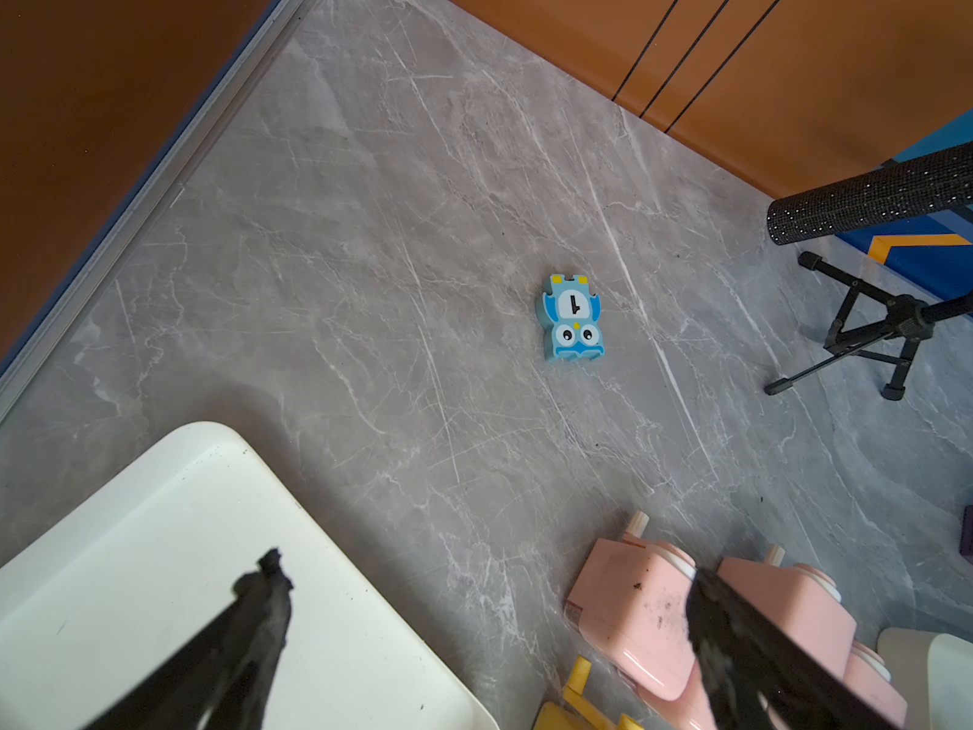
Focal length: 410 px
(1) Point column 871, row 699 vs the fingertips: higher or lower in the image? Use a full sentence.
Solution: Point column 871, row 699 is lower in the image.
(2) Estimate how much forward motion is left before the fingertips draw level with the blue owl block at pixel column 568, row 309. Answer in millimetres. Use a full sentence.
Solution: The forward offset of the blue owl block at pixel column 568, row 309 from the gripper's fingertips along the tool axis is 268 millimetres.
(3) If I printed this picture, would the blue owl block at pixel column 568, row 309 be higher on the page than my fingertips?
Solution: Yes.
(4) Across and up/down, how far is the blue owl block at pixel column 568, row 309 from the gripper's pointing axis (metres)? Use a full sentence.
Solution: It's 0.063 metres right and 0.033 metres down in the gripper's frame.
